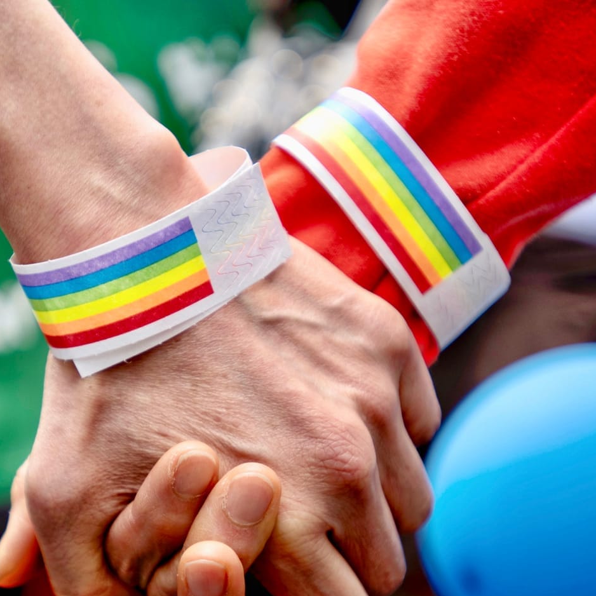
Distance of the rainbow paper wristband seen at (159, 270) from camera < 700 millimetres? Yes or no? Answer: yes
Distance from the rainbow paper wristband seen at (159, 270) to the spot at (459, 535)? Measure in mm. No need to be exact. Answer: 184 millimetres
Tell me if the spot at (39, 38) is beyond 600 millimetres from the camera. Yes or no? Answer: no
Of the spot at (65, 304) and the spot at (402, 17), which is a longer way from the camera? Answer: the spot at (402, 17)
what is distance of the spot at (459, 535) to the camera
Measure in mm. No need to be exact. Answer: 407 millimetres
